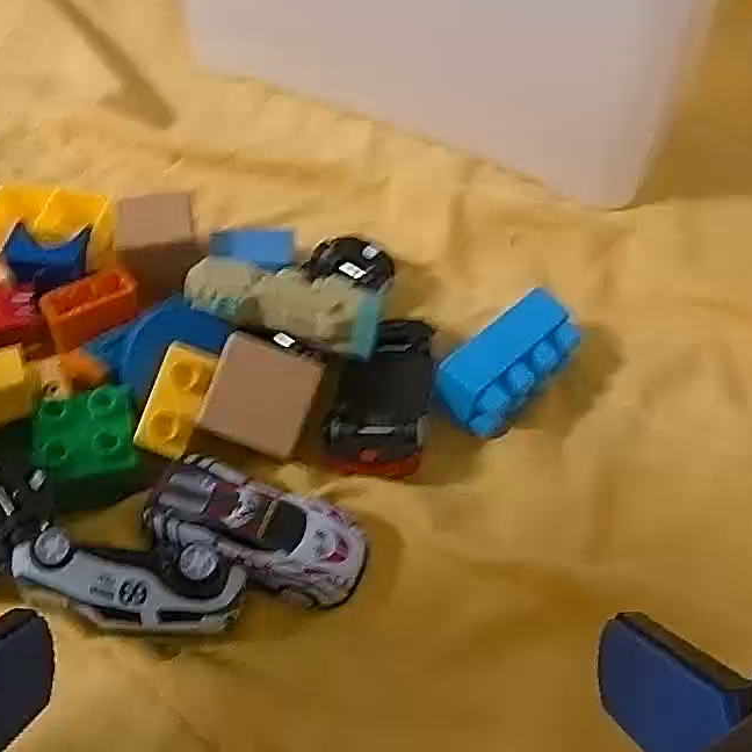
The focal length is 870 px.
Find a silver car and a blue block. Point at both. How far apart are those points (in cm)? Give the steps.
Silver car: pixel (131, 585), depth ≈ 20.9 cm
Blue block: pixel (508, 364), depth ≈ 25.2 cm
Gap in the image plane ≈ 11.7 cm
Depth gap = 25.2 - 20.9 = 4.3 cm
Total distance = √(gap in the image plane² + depth gap²) = √(11.7² + 4.3²) = 12.5 cm
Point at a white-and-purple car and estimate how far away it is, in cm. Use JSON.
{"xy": [259, 527], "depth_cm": 21.4}
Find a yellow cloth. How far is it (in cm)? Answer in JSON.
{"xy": [746, 452], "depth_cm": 25.7}
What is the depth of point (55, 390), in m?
0.254
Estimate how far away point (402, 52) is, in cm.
33.4
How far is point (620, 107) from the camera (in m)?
0.299
